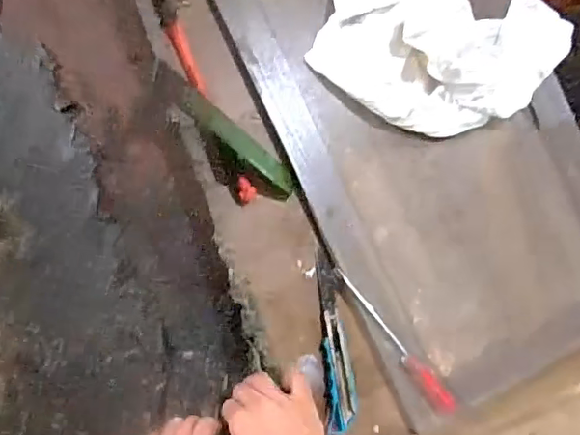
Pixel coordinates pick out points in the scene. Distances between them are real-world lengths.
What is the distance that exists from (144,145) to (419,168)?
354 millimetres

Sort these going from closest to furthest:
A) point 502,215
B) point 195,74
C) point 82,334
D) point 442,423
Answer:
point 82,334, point 195,74, point 442,423, point 502,215

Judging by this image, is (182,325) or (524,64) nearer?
(182,325)

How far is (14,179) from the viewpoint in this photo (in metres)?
0.573

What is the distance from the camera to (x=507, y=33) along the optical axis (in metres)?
0.779

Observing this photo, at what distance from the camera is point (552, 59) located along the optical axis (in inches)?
31.21

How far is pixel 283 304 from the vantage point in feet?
2.228

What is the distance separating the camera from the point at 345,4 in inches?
28.13

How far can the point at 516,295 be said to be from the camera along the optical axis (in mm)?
765

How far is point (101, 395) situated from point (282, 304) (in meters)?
0.248

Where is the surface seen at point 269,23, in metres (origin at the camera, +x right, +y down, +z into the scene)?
(-0.031, -0.236, 0.703)

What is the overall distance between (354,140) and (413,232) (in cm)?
14.0

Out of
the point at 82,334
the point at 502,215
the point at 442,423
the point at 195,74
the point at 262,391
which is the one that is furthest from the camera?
the point at 502,215

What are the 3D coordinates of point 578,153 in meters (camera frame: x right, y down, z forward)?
(0.376, -0.078, 0.795)

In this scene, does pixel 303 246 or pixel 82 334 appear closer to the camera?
pixel 82 334

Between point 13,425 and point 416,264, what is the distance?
20.77 inches

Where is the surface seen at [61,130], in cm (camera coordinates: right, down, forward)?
(-25.9, -9.7, 58.7)

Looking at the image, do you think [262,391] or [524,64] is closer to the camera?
[262,391]

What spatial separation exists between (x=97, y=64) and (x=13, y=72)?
0.316 feet

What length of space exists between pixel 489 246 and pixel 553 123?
0.180 m

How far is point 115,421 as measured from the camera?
560 mm

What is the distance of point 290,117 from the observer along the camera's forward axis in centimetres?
69.4

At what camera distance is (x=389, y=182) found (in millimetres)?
718
